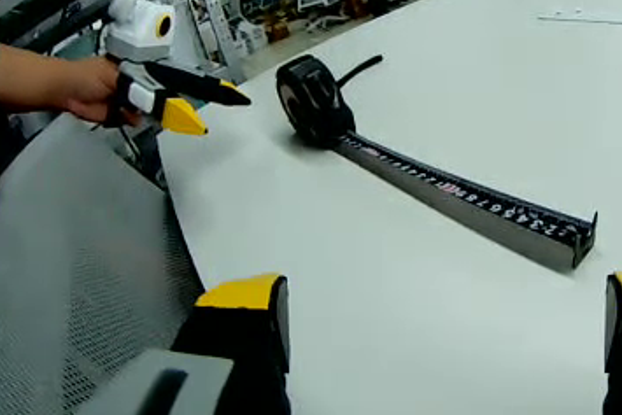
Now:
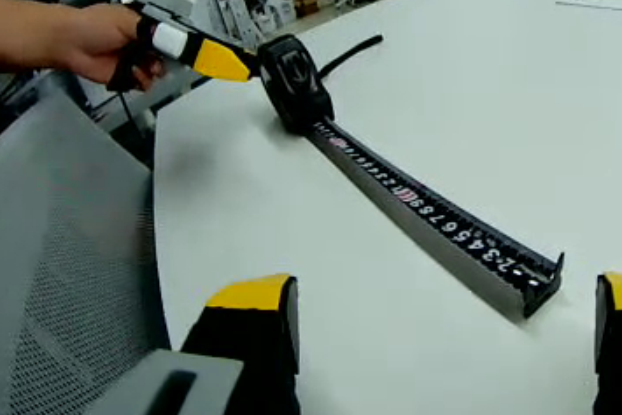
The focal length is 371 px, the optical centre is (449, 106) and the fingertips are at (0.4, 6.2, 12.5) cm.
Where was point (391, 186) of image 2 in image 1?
[433, 183]
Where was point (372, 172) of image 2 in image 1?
[411, 173]
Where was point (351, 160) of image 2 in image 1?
[386, 165]
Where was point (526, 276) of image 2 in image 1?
[570, 234]
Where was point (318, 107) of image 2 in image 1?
[341, 121]
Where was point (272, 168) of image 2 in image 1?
[299, 179]
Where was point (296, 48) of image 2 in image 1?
[319, 67]
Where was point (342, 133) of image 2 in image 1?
[370, 143]
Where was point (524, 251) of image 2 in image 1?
[563, 217]
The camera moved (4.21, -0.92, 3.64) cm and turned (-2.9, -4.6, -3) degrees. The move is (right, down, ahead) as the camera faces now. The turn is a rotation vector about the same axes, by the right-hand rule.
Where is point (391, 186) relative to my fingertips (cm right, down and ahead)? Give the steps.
Same point in image 1: (433, 183)
Lens distortion: small
Without the rotation = (433, 183) rotated by (2.9, 4.6, 3) degrees = (459, 163)
Parallax in x = 459 − 391 = 68 px
Pixels from centre = 459 − 449 = 10 px
Depth = (focal length × move right − pixels from centre × move ahead) ÷ parallax = (371 × 4.21 − 10 × 3.64) ÷ 68 = (1561.91 − 36.4) ÷ 68 = 1525.51 ÷ 68 = 22.4 cm
Right of the camera ≈ -3.6 cm
Down from the camera ≈ 5.0 cm
From the fingertips = (right, down, depth) − fingertips = (-3.6, 5.0, 22.4) − (0.4, 6.2, 12.5) = (-4.0, -1.2, 9.9) cm
If I closed now, would that point be between the fingertips? no
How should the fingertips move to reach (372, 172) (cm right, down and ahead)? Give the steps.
Same point in image 1: (411, 173)
Lens distortion: small
Without the rotation = (411, 173) rotated by (2.9, 4.6, 3) degrees = (438, 152)
Parallax in x = 438 − 372 = 66 px
Pixels from centre = 438 − 449 = -11 px
Depth = (focal length × move right − pixels from centre × move ahead) ÷ parallax = (371 × 4.21 − (-11) × 3.64) ÷ 66 = (1561.91 − (-40.04)) ÷ 66 = 1601.95 ÷ 66 = 24.3 cm
Right of the camera ≈ -5.2 cm
Down from the camera ≈ 4.4 cm
From the fingertips = (right, down, depth) − fingertips = (-5.2, 4.4, 24.3) − (0.4, 6.2, 12.5) = (-5.6, -1.8, 11.8) cm
If I closed now, would that point be between the fingertips? no
